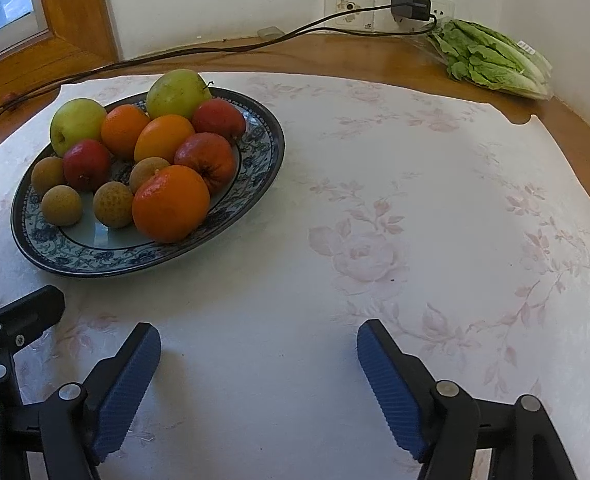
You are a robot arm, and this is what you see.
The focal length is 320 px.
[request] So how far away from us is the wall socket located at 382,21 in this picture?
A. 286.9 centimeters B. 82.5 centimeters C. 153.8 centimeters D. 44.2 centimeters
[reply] D.
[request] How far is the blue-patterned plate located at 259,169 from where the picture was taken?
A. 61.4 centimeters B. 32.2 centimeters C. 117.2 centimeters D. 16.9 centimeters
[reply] D.
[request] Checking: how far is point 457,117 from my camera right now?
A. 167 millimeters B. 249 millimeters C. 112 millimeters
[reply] B.
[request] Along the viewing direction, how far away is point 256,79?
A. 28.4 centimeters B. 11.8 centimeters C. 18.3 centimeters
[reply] A.
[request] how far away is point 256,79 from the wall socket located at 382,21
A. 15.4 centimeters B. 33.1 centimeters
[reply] B.
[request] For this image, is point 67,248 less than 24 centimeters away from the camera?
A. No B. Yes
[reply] B.
